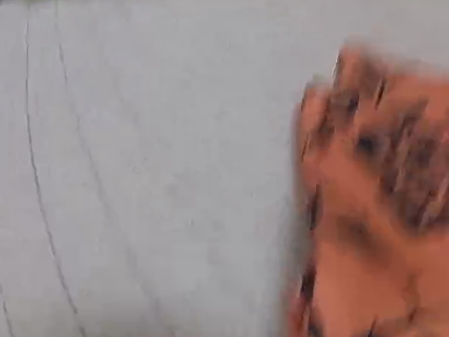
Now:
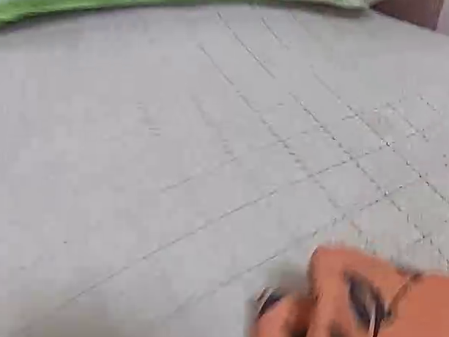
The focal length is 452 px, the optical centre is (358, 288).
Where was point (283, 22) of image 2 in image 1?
out of view
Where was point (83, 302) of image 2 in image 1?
[165, 110]
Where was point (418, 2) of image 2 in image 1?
out of view
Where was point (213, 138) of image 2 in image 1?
[264, 29]
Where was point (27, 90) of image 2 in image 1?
[111, 13]
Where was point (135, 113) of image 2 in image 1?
[203, 19]
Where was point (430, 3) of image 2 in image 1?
out of view
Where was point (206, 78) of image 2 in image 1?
out of view
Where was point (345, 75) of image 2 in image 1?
out of view
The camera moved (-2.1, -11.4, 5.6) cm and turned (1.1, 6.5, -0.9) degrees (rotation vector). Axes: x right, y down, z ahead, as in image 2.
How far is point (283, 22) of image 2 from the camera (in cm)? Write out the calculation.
In image 1: out of view, so can't triangulate
Estimated depth ≈ 35.9 cm
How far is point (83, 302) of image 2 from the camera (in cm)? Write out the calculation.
In image 1: (165, 110)
Lens distortion: too large to triangulate
Estimated depth ≈ 17.7 cm
